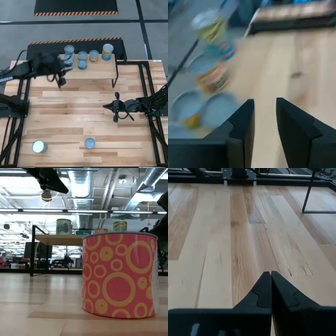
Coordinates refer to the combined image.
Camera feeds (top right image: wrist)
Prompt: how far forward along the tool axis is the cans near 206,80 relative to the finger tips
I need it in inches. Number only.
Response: 7.5

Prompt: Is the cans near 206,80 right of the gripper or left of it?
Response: left

